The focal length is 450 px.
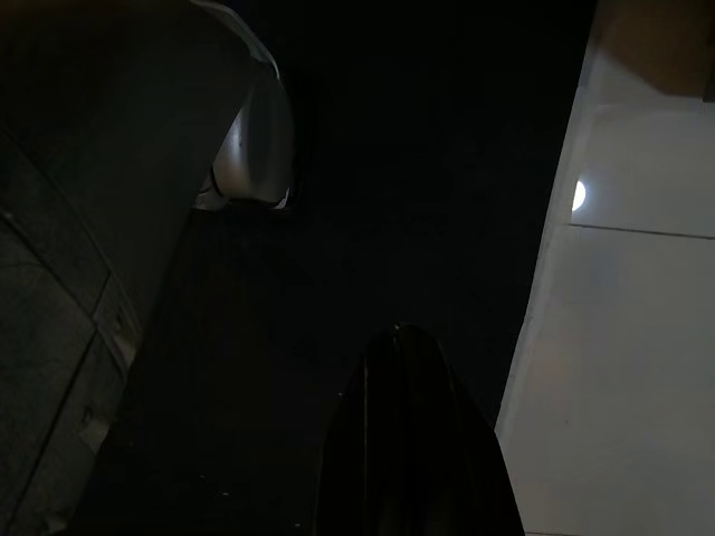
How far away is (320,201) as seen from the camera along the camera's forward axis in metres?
0.57

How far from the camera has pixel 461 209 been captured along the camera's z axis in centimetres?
57.7

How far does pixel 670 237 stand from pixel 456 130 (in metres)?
0.33

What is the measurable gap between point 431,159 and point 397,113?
0.228 feet

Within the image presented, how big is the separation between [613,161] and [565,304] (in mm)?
197

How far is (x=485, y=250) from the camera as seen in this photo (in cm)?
59.1

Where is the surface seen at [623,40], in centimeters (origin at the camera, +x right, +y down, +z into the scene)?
(31.2, -25.9, 52.8)

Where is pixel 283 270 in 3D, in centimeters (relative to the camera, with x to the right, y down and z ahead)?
(-9.7, 1.2, 59.3)

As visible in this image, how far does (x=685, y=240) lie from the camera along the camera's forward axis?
1.963 feet

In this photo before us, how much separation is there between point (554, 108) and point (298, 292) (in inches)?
15.50

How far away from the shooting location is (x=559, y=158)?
1.852ft

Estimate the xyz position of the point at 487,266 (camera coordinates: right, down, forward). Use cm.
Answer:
(17.1, 0.6, 59.6)

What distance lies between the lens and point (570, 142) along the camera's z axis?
56.3 centimetres

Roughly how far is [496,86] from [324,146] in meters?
0.22

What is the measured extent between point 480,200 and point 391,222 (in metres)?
0.12

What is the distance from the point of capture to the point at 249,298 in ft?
1.98

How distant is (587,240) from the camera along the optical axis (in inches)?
23.66

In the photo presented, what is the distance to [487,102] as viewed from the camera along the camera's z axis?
54.3 centimetres
